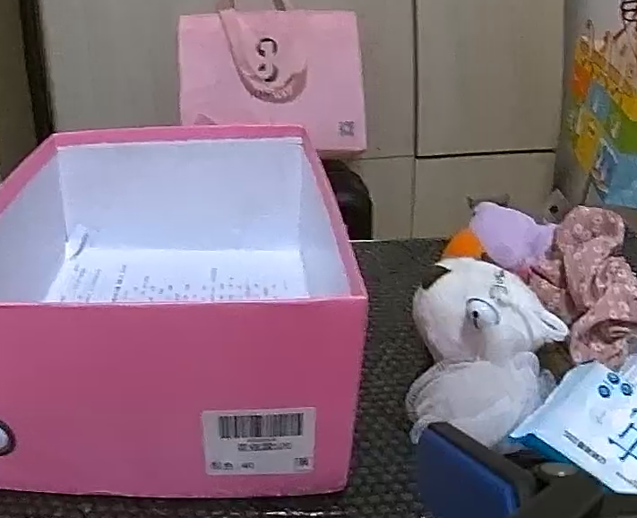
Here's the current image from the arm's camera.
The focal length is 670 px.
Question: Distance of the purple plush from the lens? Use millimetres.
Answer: 525 mm

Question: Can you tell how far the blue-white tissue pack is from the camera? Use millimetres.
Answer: 308 mm

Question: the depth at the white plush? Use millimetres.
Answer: 359 mm

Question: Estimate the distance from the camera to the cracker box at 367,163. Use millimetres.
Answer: I can't spot any cracker box.

